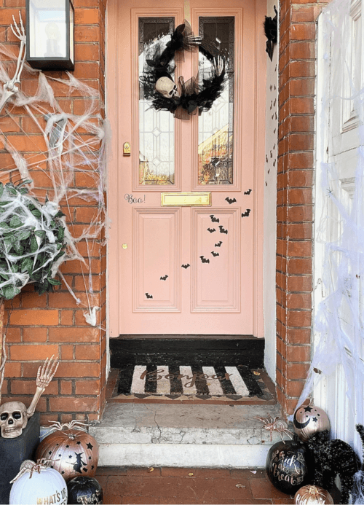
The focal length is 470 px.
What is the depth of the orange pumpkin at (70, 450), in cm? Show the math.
Edge pixels: (35, 454), (99, 454)
Real size ≈ 29.0 cm
Size in the image = 99 − 35 = 64 px
Depth = focal length × real size ÷ size in the image = 470 × 29.0 ÷ 64 = 213.0 cm
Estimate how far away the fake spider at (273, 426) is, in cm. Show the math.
Edge pixels: (256, 416), (292, 439)
Real size ≈ 21.5 cm
Size in the image = √((292 − 256)² + (439 − 416)²) = 43 px
Depth = focal length × real size ÷ size in the image = 470 × 21.5 ÷ 43 = 235.0 cm
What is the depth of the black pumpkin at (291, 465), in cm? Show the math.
Edge pixels: (293, 436), (293, 495)
Real size ≈ 27.1 cm
Size in the image = 495 − 436 = 59 px
Depth = focal length × real size ÷ size in the image = 470 × 27.1 ÷ 59 = 215.9 cm
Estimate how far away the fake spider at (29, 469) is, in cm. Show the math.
Edge pixels: (10, 483), (51, 460)
Real size ≈ 19.5 cm
Size in the image = √((51 − 10)² + (483 − 460)²) = 47 px
Depth = focal length × real size ÷ size in the image = 470 × 19.5 ÷ 47 = 195.0 cm
